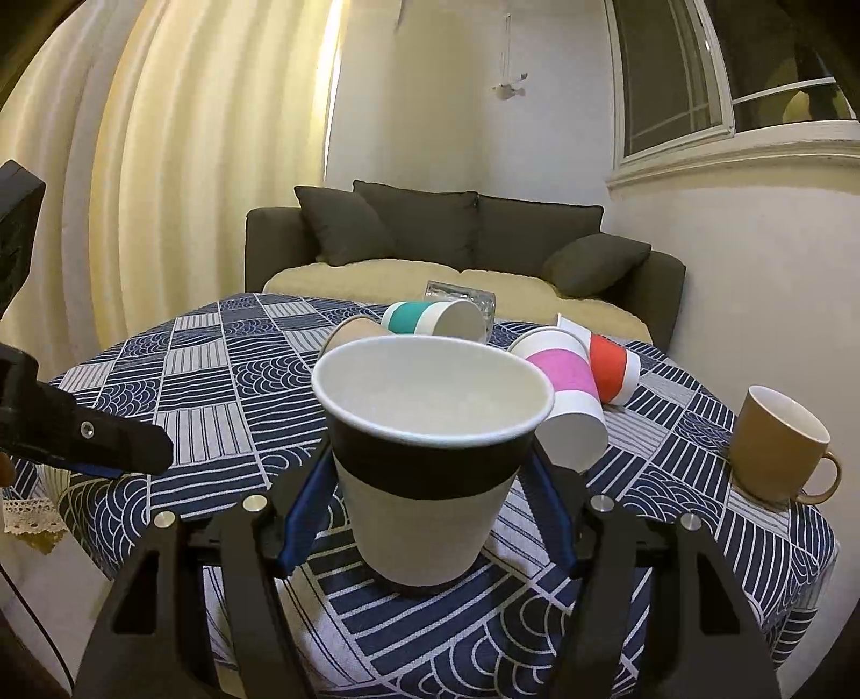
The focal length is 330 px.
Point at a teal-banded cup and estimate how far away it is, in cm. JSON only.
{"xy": [449, 319], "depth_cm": 28.7}
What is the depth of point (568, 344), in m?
0.221
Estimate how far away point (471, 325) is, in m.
0.309
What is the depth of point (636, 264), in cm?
82.1
